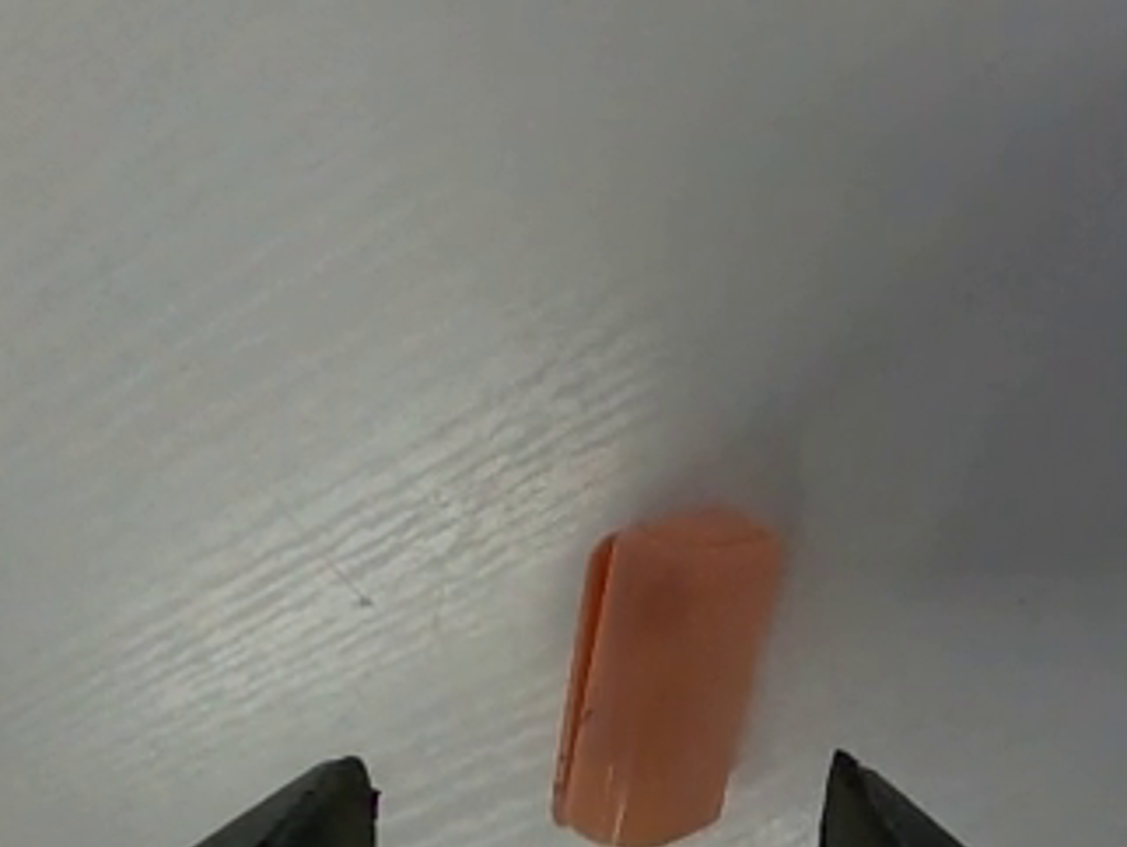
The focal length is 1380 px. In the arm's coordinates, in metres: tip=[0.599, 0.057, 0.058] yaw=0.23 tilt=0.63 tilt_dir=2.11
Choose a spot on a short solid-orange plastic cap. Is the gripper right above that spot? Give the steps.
Short solid-orange plastic cap: at (677, 593)
Going straight down, the gripper lands at: (629, 744)
Offset right in the image ≈ 0.006 m
Offset up in the image ≈ 0.019 m
Image right, in the arm's axes = (cos(yaw), sin(yaw)) = (cos(0.23), sin(0.23)) = (0.974, 0.228)
Image up, in the arm's axes = (-sin(yaw), cos(yaw)) = (-0.228, 0.974)
Move = offset right × image right + offset up × image up = 0.006 × (0.974, 0.228) + 0.019 × (-0.228, 0.974) = (0.002, 0.020) m
Target = tip + move = (0.599, 0.057) + (0.002, 0.020) = (0.601, 0.077) m
Distance to move = √(0.002² + 0.020²) = 0.02010 m
Lined up (within 0.02 m)? 0.02010 ≥ 0.02, so no
